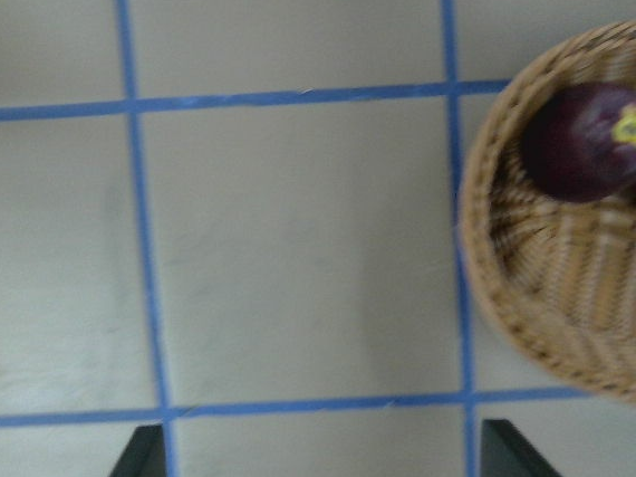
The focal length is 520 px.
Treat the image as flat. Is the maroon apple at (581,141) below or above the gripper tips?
In the image, the maroon apple at (581,141) is above the gripper tips.

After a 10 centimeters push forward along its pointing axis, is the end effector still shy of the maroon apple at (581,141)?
Yes

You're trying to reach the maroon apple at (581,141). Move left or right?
Right!

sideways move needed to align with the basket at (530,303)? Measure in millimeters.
About 168 millimeters right.

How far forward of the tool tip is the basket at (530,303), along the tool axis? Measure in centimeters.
21.9 centimeters or so.

